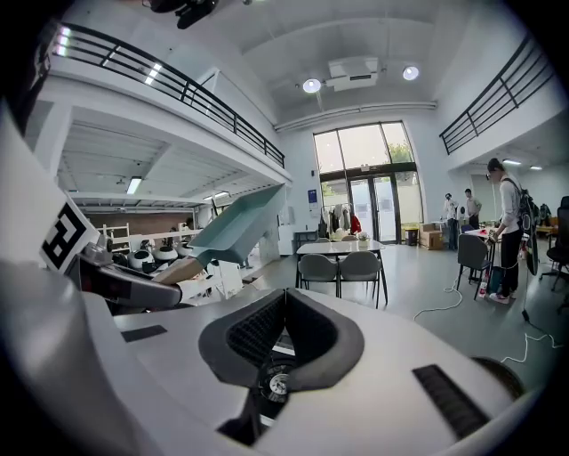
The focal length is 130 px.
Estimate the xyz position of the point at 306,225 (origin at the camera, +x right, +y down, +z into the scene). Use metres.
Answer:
(0.704, 0.086, 4.696)

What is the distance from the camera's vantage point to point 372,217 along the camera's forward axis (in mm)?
4072

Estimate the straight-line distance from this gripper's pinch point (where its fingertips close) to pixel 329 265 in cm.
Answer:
143.9

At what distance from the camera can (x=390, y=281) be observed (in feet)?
5.964

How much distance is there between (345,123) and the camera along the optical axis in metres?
4.112

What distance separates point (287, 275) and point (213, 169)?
3.148 m

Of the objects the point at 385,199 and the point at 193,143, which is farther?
the point at 385,199

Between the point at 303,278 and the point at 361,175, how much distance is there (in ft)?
13.740

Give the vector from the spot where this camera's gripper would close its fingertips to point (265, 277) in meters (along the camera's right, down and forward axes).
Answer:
(-0.467, 1.170, 2.789)

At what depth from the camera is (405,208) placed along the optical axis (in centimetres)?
360.2

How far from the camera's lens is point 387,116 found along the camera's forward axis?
11.070 feet

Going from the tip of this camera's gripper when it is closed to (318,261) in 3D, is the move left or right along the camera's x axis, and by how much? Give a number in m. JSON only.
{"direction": "right", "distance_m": 0.358}

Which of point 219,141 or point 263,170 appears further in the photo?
point 263,170

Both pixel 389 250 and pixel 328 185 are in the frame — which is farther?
pixel 328 185

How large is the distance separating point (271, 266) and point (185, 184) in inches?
145.72

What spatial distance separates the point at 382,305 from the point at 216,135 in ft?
11.442

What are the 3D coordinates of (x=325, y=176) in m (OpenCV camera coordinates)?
(1.427, -1.681, 4.610)

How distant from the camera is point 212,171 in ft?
10.370

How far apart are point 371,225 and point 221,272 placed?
4496mm

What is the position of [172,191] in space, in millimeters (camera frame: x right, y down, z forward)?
(-4057, -1113, 3863)

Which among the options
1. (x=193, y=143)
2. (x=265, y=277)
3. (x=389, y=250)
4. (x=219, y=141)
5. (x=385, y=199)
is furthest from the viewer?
(x=385, y=199)

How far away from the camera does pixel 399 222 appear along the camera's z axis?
3.703 meters

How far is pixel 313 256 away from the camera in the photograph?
1408mm

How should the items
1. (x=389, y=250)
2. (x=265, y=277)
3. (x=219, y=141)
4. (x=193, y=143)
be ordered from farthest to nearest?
(x=389, y=250)
(x=265, y=277)
(x=219, y=141)
(x=193, y=143)

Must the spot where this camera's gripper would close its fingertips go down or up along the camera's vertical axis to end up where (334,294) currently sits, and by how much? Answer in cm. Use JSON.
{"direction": "down", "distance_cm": 102.8}

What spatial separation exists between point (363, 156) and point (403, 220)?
2.592 meters

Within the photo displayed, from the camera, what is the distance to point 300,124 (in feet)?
14.282
